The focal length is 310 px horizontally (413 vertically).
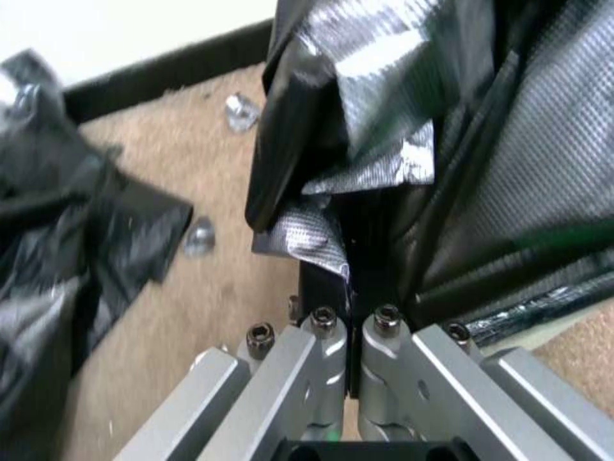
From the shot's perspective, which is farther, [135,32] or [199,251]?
[135,32]

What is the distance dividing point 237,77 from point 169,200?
0.21 meters

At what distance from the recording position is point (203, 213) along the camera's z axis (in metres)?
0.42

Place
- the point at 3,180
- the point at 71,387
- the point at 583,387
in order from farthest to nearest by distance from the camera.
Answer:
the point at 3,180 > the point at 71,387 > the point at 583,387

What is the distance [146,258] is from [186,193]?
0.292 feet

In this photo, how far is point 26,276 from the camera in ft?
1.07

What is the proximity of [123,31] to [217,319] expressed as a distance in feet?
1.20

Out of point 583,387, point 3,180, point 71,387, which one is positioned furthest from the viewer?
point 3,180

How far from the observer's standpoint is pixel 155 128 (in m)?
0.50

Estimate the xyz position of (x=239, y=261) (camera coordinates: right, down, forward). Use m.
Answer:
(-0.083, 0.025, 0.377)

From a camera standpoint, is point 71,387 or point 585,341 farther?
point 71,387

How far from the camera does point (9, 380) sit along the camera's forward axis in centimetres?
27.2

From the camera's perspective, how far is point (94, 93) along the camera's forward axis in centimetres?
51.2

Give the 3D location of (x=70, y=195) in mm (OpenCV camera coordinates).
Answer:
(-285, -35, 368)

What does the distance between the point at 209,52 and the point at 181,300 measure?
1.017 feet

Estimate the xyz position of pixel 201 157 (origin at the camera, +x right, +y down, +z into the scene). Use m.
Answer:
(-0.157, -0.085, 0.459)

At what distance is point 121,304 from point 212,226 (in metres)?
0.13

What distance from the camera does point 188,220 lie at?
40.4 centimetres

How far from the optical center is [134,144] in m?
0.49

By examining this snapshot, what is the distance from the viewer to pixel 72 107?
520 mm

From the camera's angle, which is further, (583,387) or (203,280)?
(203,280)

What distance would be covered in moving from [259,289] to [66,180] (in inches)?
11.92

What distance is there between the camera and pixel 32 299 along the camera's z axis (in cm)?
29.0
